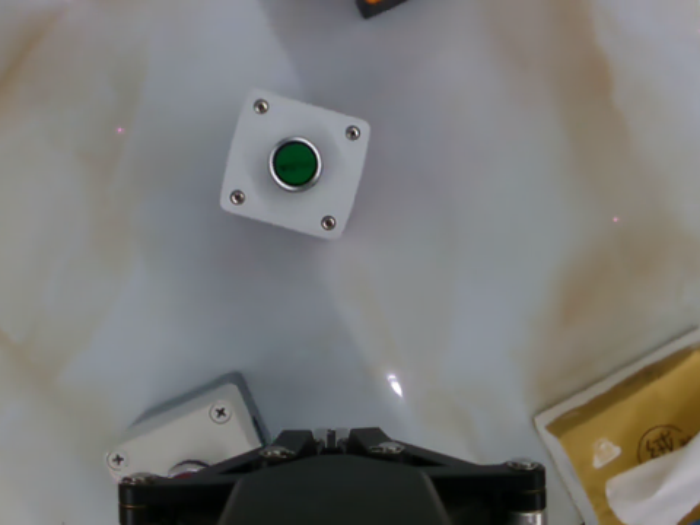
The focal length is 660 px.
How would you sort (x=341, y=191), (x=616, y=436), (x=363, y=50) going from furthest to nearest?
(x=363, y=50), (x=616, y=436), (x=341, y=191)

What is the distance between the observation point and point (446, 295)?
453 mm

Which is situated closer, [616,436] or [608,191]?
[616,436]

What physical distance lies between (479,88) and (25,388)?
0.364 meters

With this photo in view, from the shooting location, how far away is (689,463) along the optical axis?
39.0 centimetres

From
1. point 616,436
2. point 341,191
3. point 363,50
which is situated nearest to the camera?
point 341,191

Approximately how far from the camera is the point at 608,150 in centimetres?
45.9

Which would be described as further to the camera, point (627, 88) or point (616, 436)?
point (627, 88)

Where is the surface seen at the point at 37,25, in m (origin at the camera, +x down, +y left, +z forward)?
(-0.153, 0.202, 0.425)

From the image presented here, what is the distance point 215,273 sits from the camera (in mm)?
440

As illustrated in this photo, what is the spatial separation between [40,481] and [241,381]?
150 mm

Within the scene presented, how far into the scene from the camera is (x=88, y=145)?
1.412ft

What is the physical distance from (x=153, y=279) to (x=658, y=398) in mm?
333

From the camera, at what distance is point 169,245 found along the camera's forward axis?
17.21 inches

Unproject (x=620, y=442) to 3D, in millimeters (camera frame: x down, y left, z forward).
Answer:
(112, -169, 414)

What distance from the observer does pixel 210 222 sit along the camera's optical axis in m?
0.439

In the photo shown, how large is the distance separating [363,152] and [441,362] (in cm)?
16.4

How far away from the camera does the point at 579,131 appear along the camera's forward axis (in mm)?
457

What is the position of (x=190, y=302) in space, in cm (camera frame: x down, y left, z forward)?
(2.7, 10.7, 44.0)

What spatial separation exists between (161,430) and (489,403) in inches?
8.80

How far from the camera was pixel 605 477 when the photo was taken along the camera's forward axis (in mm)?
413

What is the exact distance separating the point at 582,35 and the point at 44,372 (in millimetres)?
427
